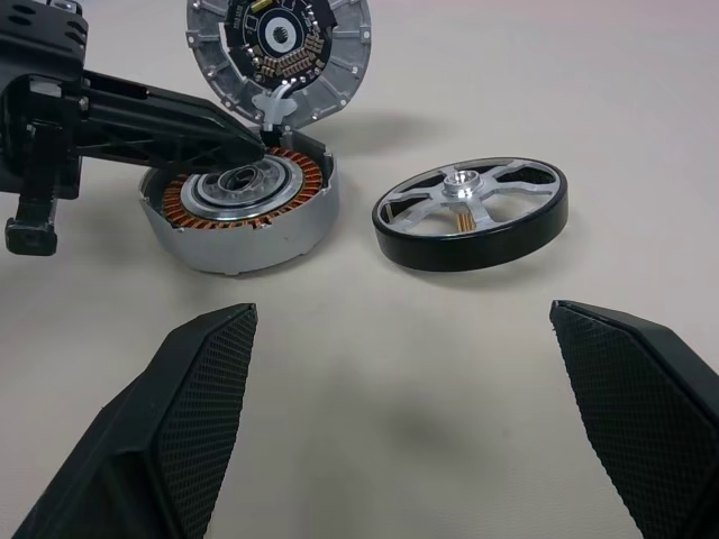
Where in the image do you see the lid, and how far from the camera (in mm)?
(280, 51), 221 mm

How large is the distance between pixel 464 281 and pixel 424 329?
3.2cm

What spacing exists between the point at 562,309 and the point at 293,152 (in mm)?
174

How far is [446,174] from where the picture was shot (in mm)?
214

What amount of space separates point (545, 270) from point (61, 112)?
0.191 m

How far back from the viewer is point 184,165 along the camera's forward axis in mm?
187

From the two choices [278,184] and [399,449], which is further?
[278,184]

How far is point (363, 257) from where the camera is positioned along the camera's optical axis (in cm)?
20.0

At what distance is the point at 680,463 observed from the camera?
0.063 meters

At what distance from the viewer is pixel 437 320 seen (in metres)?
0.167

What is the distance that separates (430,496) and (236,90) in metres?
0.210

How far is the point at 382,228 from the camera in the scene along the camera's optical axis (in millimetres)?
184

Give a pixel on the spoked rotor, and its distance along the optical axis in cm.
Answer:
(472,213), 17.1 cm

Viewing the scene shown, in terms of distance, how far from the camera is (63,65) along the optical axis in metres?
0.146

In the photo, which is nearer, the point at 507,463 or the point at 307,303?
the point at 507,463

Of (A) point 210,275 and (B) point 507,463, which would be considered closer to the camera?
(B) point 507,463

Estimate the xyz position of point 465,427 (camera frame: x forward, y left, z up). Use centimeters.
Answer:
(12.9, -3.1, -4.6)

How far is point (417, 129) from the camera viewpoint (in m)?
0.278

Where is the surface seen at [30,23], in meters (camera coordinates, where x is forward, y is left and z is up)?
(0.147, 0.113, 0.085)
